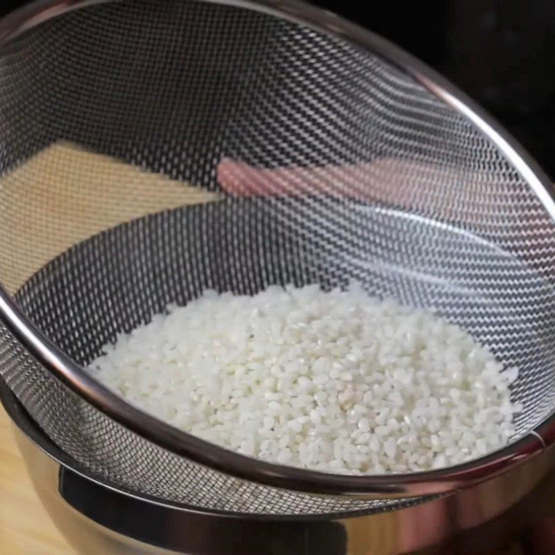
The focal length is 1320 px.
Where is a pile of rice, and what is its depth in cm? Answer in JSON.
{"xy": [316, 379], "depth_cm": 42.9}
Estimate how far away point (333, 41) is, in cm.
50.5
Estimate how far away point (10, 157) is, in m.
0.50
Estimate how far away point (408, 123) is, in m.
0.51
